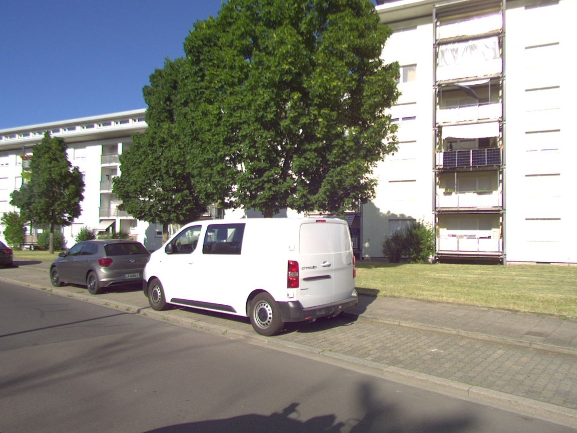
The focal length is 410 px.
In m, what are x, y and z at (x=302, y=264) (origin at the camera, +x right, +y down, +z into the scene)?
(0.23, 0.72, 6.23)

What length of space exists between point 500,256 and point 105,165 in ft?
127

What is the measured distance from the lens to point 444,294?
9080 mm

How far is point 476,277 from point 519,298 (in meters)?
5.39

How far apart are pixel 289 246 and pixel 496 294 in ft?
19.2

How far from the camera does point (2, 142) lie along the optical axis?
54112mm

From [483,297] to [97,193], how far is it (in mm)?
43685

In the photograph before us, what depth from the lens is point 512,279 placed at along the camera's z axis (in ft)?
42.8

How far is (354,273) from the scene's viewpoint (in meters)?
7.29

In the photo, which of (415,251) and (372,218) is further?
(372,218)

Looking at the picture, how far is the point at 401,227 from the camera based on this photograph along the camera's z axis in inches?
1151

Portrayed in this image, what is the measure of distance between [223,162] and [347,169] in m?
4.40

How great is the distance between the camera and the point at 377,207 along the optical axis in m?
29.8

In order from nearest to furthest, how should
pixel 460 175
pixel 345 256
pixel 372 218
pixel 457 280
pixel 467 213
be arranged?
1. pixel 345 256
2. pixel 457 280
3. pixel 467 213
4. pixel 460 175
5. pixel 372 218

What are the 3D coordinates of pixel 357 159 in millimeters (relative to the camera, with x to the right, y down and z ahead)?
(2315, -1840, 13543)

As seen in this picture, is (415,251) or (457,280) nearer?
(457,280)

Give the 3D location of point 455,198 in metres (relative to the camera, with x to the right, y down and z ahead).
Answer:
(10.86, -1.14, 25.92)

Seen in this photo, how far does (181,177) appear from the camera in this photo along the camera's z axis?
22970 mm

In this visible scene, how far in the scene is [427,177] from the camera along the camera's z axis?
28.5m

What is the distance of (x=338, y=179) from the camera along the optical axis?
1369cm

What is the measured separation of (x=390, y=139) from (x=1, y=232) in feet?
175

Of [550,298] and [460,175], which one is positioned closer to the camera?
[550,298]

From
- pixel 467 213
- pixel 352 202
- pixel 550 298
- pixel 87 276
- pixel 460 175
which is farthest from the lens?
pixel 460 175
